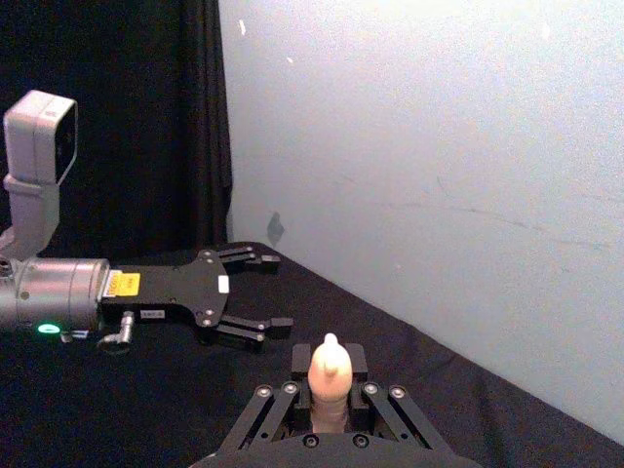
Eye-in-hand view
### what is distance of the spot at pixel x=516, y=340 to the camera
Measure in inches. Leave out the unit.
16.4

### Estimate the distance between the camera and the spoon seen at x=331, y=370. Measure in inches. Leave out the unit.
5.1

### How far is the spot at pixel x=335, y=146 from me, looking through this camera (inches)? Leave out the unit.
24.1

### Please tell me whether the spot at pixel x=520, y=441 or the spot at pixel x=108, y=175 is farther from the camera.
spot at pixel x=108, y=175

### Is the spot at pixel x=593, y=385 nearer than 28 inches to the camera or not? (Y/N)
Y.

### Which has the lower depth value, the spot at pixel x=495, y=360 or the spot at pixel x=570, y=429?
spot at pixel x=570, y=429

### Give an estimate of the distance between the spot at pixel x=108, y=175 and the spoon seen at x=331, y=370. Measure in inches. Leave out the unit.
34.0

### The spot at pixel x=570, y=429 and the spot at pixel x=495, y=360: distance (inches)? Leave out the unit.
3.9

